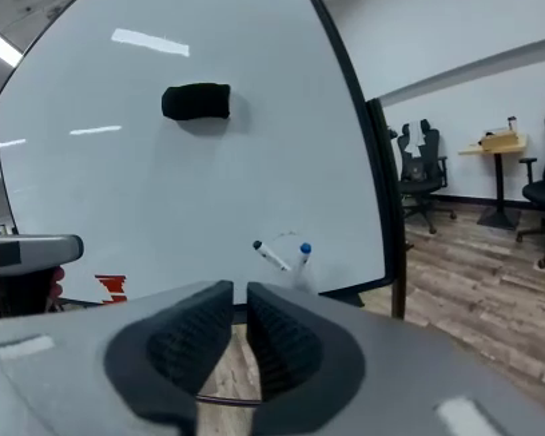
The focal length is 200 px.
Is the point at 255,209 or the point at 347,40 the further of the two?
the point at 347,40

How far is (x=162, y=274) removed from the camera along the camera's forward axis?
40.9cm

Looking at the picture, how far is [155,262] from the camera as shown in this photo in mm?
400

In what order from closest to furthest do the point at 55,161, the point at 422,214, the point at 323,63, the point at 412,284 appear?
1. the point at 323,63
2. the point at 55,161
3. the point at 412,284
4. the point at 422,214

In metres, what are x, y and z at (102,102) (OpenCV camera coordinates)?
(-0.360, -0.238, 0.288)

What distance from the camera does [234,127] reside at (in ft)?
1.006

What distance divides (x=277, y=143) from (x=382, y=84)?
3.110 metres

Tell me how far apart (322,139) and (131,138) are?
14.22 inches

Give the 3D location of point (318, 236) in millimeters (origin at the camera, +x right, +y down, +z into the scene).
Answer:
(81, 32, 362)

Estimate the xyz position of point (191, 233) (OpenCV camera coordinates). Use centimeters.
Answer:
(-15.4, 3.3, 37.1)

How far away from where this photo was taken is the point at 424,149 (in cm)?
193.0

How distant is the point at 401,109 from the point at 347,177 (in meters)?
2.980

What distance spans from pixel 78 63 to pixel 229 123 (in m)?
0.439

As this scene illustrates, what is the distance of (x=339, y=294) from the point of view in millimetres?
394

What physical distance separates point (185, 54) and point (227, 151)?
20.3cm

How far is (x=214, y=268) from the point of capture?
0.393m

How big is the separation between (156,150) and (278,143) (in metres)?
0.227

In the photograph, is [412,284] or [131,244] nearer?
[131,244]

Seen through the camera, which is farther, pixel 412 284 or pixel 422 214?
pixel 422 214

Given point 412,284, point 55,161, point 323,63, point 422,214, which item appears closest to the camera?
point 323,63

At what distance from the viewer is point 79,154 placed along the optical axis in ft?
1.075

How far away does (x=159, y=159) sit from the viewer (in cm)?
32.7

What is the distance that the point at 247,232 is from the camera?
364mm
